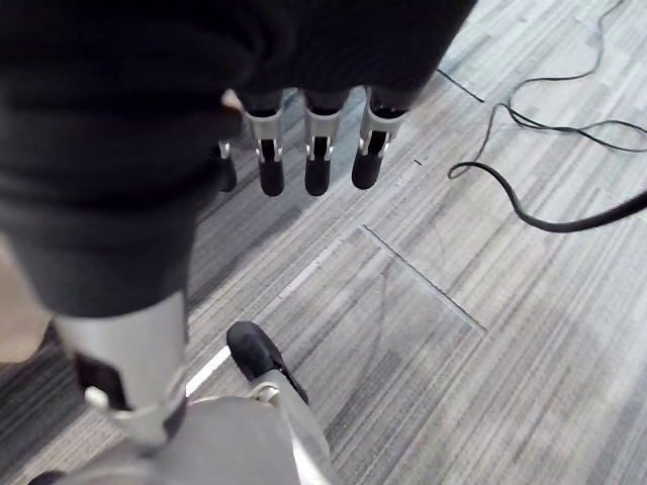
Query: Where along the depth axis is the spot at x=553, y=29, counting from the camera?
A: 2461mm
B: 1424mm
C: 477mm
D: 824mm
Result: D
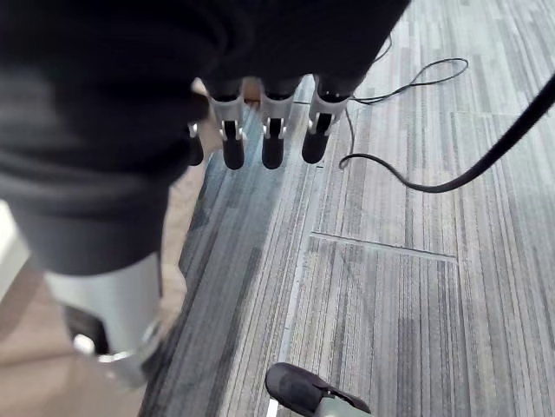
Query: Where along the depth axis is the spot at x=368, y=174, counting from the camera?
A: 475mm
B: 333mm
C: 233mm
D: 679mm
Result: D
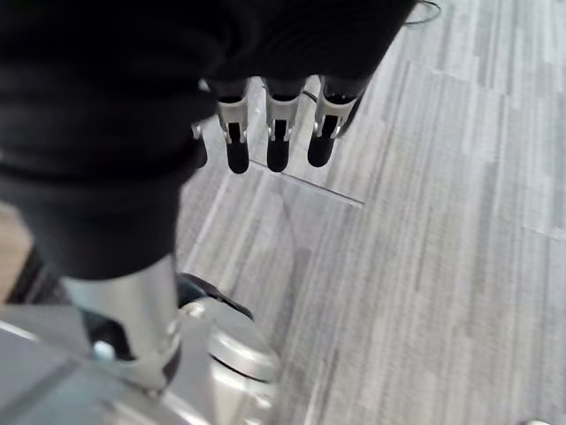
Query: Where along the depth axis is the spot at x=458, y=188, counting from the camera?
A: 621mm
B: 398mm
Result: A
